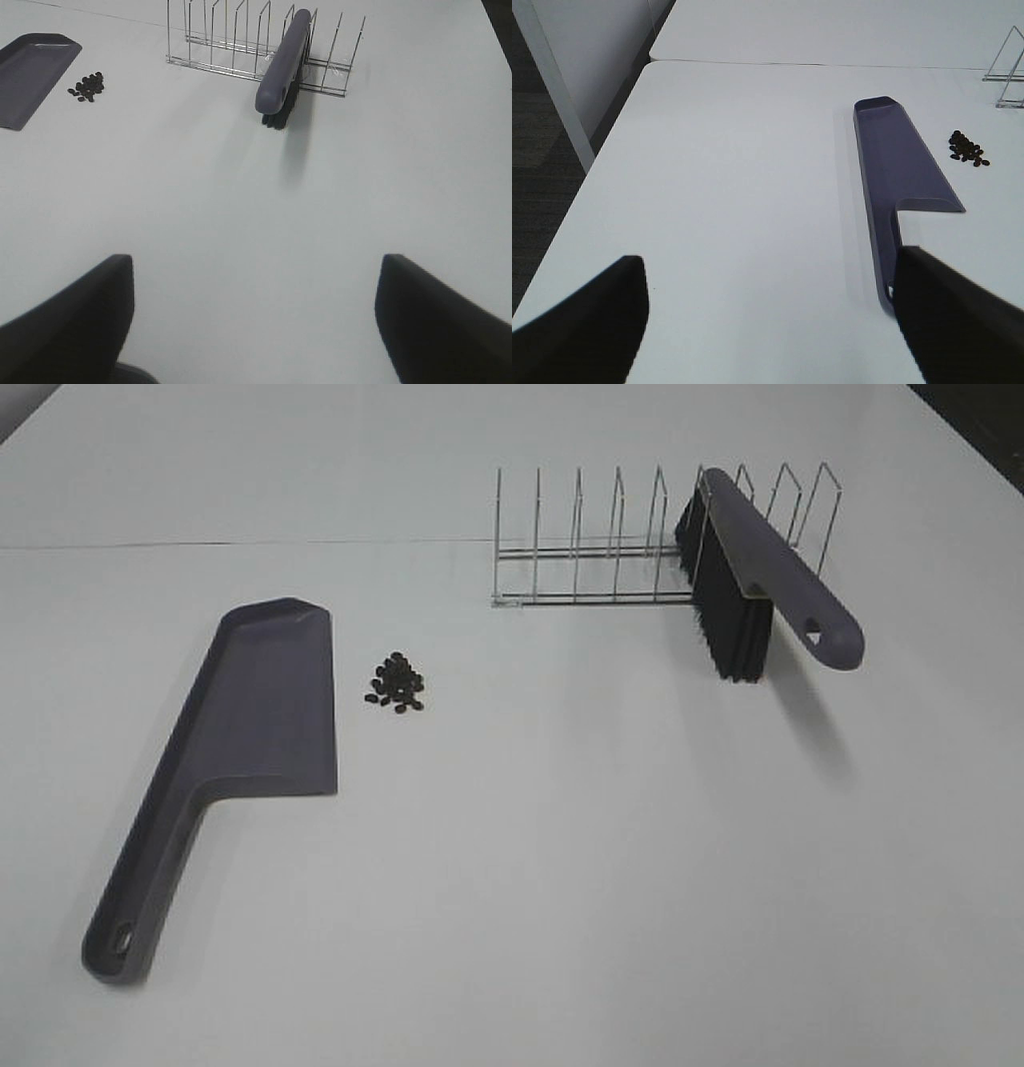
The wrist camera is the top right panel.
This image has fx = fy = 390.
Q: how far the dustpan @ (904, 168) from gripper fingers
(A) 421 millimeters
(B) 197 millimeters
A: A
